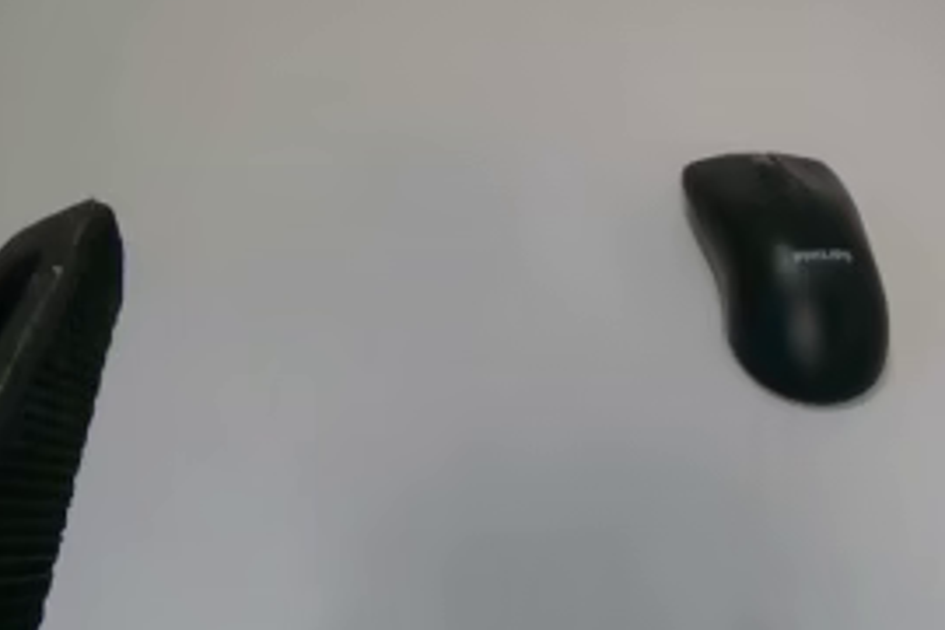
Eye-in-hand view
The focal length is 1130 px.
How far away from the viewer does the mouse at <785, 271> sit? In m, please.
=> 0.380
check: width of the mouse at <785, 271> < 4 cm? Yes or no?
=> no
